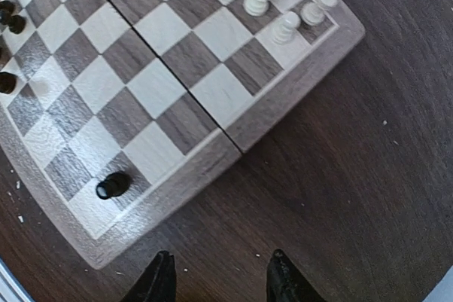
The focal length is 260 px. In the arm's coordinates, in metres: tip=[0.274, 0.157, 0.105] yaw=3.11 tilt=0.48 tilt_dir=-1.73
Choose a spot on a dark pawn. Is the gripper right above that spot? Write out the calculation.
Dark pawn: pixel (116, 184)
Going straight down, the gripper lands at: (211, 205)
Error right in the image ≈ -0.059 m
Error up in the image ≈ 0.023 m
Image right, in the arm's axes = (cos(yaw), sin(yaw)) = (cos(3.11), sin(3.11)) = (-1.000, 0.032)
Image up, in the arm's axes = (-sin(yaw), cos(yaw)) = (-0.032, -1.000)
Move = error right × image right + error up × image up = -0.059 × (-1.000, 0.032) + 0.023 × (-0.032, -1.000) = (0.058, -0.025) m
New position = tip + move = (0.274, 0.157) + (0.058, -0.025) = (0.332, 0.132) m
Length of the move = √(0.058² + (-0.025)²) = 0.063 m
Lined up (within 0.02 m)? 0.063 ≥ 0.02, so no
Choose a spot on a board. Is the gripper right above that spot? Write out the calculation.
Board: pixel (150, 80)
Going straight down, the gripper lands at: (211, 205)
Error right in the image ≈ -0.039 m
Error up in the image ≈ 0.090 m
Image right, in the arm's axes = (cos(yaw), sin(yaw)) = (cos(3.11), sin(3.11)) = (-1.000, 0.032)
Image up, in the arm's axes = (-sin(yaw), cos(yaw)) = (-0.032, -1.000)
Move = error right × image right + error up × image up = -0.039 × (-1.000, 0.032) + 0.090 × (-0.032, -1.000) = (0.036, -0.091) m
New position = tip + move = (0.274, 0.157) + (0.036, -0.091) = (0.310, 0.066) m
Length of the move = √(0.036² + (-0.091)²) = 0.098 m
Lined up (within 0.02 m)? 0.098 ≥ 0.02, so no
